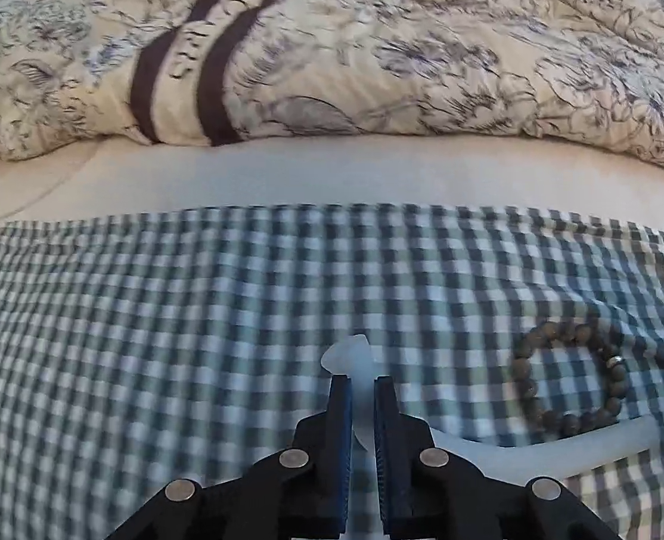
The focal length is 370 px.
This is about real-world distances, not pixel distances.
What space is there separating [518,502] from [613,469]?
0.137m

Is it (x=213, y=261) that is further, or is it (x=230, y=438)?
(x=213, y=261)

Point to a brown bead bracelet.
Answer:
(573, 378)

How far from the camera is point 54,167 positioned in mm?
368

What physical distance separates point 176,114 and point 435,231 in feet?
0.905

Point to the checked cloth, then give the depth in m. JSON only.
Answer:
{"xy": [135, 363], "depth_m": 0.192}

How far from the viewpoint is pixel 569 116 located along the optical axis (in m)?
0.265

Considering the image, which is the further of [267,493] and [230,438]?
[230,438]

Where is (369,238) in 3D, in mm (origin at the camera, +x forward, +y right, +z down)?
(235, 24, -20)

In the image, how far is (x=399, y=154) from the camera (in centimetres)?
29.8

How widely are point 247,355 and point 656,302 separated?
27.8cm

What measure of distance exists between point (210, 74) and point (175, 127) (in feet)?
0.212

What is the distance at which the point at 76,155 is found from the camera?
0.376 metres

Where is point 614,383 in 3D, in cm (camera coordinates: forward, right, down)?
(16.1, 16.5, 6.4)

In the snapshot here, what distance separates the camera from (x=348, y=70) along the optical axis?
0.938ft

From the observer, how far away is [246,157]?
0.316 metres

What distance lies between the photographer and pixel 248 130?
0.326 meters

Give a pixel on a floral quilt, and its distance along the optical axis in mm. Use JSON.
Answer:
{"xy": [373, 35], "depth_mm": 313}

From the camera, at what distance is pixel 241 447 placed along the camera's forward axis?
160 mm

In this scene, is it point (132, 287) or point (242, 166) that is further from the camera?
point (242, 166)
